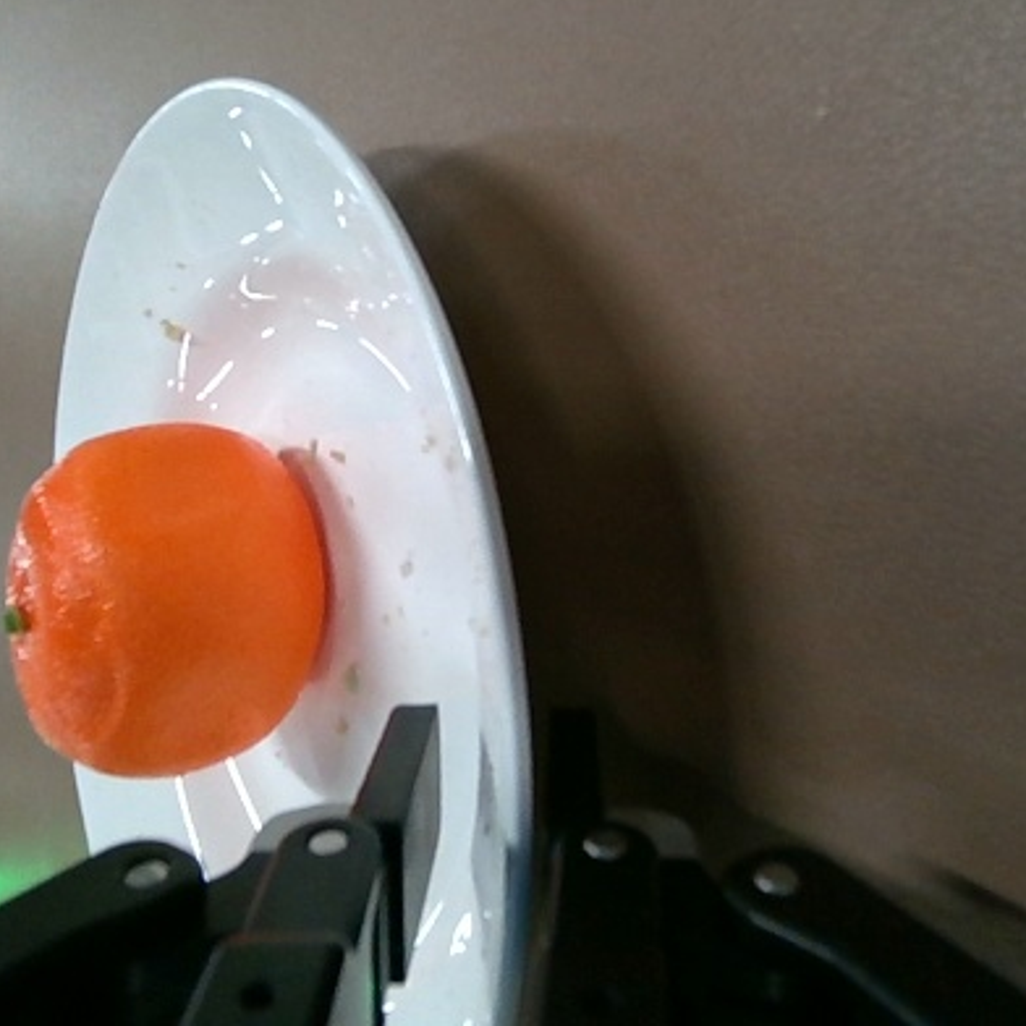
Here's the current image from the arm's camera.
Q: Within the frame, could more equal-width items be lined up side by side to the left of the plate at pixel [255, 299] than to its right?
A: no
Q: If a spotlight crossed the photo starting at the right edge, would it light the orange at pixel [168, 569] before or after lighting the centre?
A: after
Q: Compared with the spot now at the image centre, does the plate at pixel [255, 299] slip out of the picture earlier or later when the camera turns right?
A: earlier
